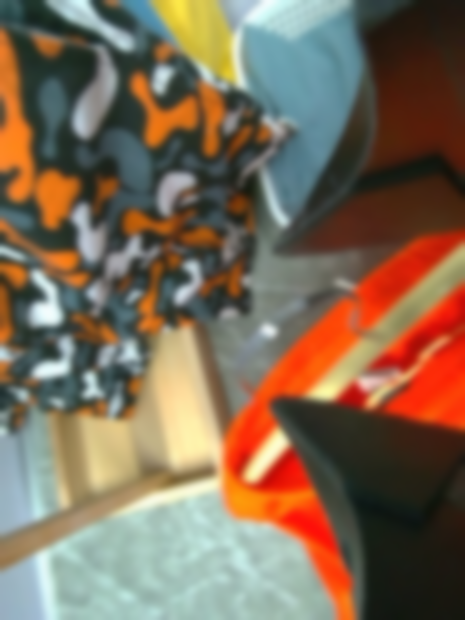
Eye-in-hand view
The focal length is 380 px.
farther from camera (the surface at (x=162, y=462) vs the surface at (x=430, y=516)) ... surface at (x=162, y=462)
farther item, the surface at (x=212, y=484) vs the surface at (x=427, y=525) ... surface at (x=212, y=484)
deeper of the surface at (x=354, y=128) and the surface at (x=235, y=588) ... surface at (x=235, y=588)
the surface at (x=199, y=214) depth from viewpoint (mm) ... 349
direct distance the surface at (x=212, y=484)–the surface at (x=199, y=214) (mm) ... 300
